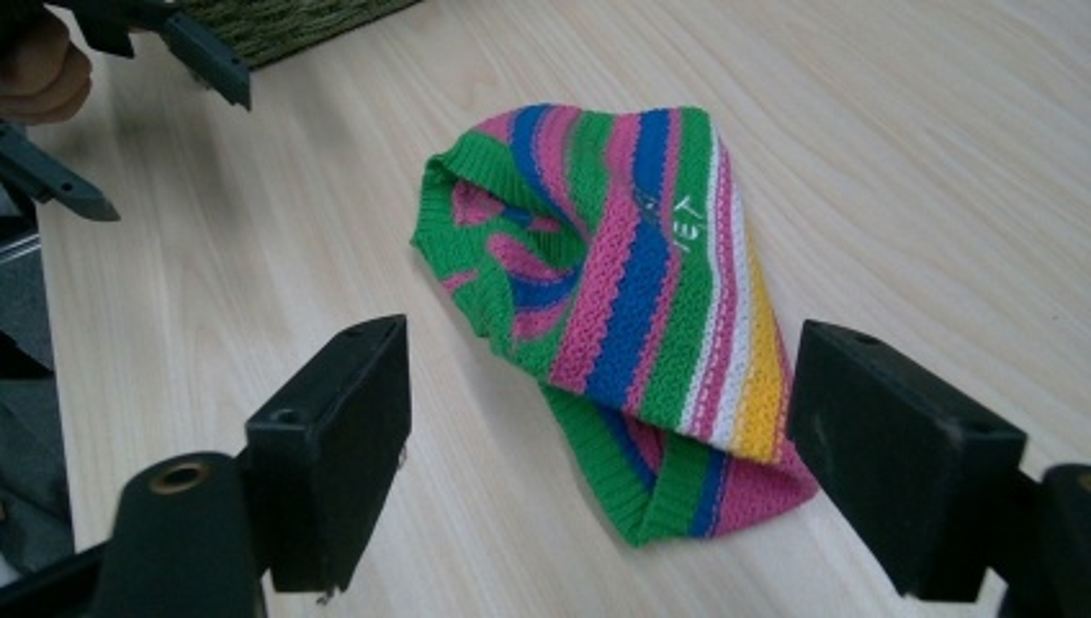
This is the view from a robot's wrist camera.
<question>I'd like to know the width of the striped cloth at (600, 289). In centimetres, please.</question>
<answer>Approximately 10.2 cm.</answer>
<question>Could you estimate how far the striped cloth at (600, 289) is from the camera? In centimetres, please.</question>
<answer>Approximately 18.9 cm.</answer>
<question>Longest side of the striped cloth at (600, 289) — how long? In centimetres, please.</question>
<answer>Approximately 18.6 cm.</answer>
